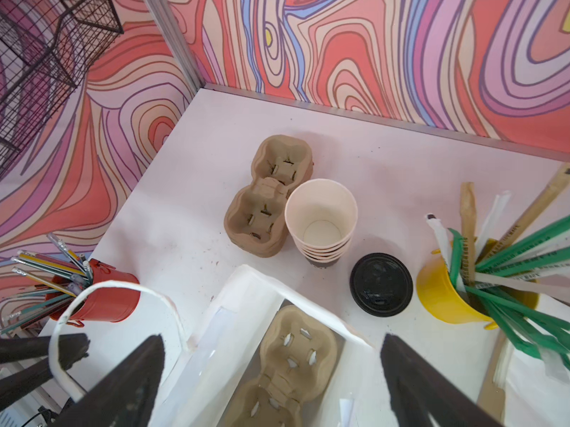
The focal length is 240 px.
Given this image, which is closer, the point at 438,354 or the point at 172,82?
the point at 438,354

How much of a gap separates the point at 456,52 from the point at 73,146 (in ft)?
2.515

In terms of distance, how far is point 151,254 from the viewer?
1.690ft

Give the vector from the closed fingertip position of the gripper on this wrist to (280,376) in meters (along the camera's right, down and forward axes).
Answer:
(-0.003, 0.179, 0.266)

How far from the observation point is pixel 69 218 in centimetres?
51.9

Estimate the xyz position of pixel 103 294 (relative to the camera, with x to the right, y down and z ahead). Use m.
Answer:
(-0.313, 0.130, 0.394)

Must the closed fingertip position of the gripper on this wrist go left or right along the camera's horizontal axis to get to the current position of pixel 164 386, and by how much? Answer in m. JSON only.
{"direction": "left", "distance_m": 0.095}

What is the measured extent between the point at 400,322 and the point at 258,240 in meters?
0.271

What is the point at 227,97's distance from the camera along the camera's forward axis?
2.212 ft

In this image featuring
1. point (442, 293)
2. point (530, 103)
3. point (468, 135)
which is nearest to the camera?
point (442, 293)

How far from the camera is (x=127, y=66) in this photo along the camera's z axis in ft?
1.793

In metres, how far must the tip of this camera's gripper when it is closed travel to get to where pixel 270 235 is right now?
0.308

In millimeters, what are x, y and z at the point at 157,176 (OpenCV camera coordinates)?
(-331, -90, 600)

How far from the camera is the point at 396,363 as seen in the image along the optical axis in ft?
0.301

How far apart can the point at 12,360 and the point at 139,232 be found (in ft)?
1.487

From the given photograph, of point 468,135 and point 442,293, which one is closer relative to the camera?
point 442,293

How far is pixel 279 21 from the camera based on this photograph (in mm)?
501

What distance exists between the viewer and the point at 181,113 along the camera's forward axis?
2.395 ft

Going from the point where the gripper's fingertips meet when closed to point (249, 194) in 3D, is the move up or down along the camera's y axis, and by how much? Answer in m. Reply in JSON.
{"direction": "up", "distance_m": 0.083}

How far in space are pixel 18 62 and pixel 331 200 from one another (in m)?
0.557

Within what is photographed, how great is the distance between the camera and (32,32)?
0.376 metres

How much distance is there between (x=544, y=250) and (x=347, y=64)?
0.438 metres

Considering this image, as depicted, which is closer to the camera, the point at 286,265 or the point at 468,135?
the point at 286,265

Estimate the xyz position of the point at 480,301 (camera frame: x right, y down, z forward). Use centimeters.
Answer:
(25.0, 10.5, 32.2)

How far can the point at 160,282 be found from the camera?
487 mm

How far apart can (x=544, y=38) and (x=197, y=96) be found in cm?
72.4

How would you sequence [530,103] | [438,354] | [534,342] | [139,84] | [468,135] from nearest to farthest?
[534,342], [438,354], [530,103], [468,135], [139,84]
